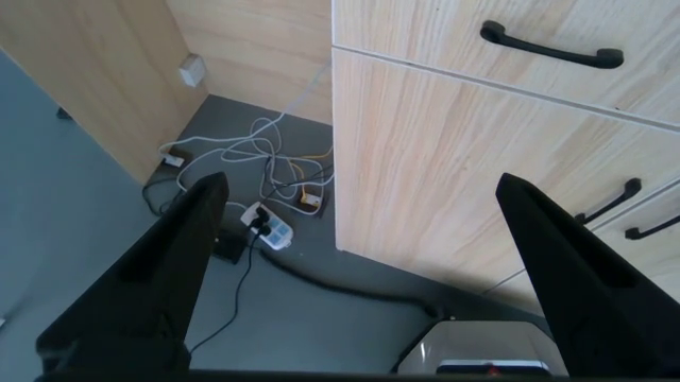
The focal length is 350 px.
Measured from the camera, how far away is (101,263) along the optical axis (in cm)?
101.7

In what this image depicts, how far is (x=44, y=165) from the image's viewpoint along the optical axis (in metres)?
1.15

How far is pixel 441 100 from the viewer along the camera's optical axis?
0.44 m

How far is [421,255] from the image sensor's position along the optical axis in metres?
0.85

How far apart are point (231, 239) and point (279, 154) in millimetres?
316

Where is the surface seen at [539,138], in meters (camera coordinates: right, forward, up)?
(0.244, 0.442, 0.069)

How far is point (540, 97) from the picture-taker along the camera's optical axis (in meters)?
0.39

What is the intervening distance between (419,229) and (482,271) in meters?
0.21

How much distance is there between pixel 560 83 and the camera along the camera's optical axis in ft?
1.22

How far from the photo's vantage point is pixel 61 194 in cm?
110.5

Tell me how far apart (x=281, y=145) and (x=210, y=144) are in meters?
0.23

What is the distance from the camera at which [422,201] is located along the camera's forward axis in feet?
2.12

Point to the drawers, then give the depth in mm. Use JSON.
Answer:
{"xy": [479, 138], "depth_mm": 472}

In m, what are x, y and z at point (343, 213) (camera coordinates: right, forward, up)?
(0.004, 0.788, -0.043)

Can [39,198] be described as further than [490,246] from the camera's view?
Yes

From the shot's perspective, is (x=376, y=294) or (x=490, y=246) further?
(x=376, y=294)

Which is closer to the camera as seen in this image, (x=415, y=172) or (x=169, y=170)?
(x=415, y=172)

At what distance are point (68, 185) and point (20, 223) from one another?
6.39 inches
